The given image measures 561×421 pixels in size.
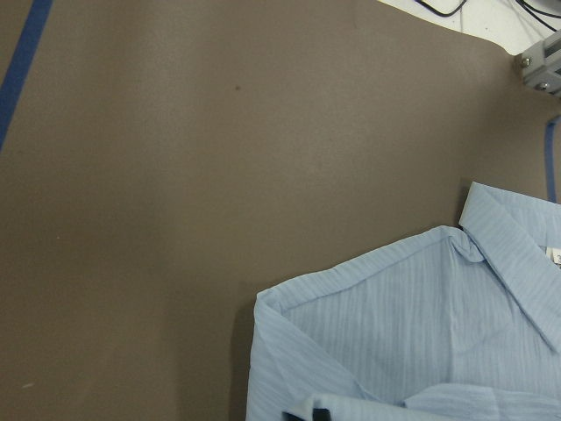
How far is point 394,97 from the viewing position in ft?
1.01

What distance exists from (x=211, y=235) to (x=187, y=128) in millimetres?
67

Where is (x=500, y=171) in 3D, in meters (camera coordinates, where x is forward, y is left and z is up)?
(0.328, -0.177, 0.033)

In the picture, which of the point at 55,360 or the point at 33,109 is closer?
the point at 55,360

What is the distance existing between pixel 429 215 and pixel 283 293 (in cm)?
12.6

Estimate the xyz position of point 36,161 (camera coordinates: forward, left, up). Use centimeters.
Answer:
(21.2, 12.8, 2.7)

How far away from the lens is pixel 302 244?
253 millimetres

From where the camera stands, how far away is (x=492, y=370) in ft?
0.91

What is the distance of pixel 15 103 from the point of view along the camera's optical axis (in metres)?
0.22

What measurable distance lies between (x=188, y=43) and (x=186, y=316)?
169 mm

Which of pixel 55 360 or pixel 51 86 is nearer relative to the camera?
pixel 55 360

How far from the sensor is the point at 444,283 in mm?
280

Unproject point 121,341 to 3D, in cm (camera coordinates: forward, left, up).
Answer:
(20.5, 8.0, -6.5)

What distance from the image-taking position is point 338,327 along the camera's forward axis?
0.25m

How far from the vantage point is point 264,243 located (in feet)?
0.80

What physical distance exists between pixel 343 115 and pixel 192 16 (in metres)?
0.12

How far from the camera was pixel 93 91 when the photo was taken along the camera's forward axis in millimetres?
232

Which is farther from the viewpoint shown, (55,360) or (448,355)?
(448,355)

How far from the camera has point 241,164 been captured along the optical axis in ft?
0.83

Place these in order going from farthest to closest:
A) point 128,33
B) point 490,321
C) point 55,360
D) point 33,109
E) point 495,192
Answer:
1. point 495,192
2. point 490,321
3. point 128,33
4. point 33,109
5. point 55,360

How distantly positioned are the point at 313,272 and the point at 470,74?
0.23 meters

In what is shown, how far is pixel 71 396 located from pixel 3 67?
0.572ft

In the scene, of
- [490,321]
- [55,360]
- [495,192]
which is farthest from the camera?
[495,192]
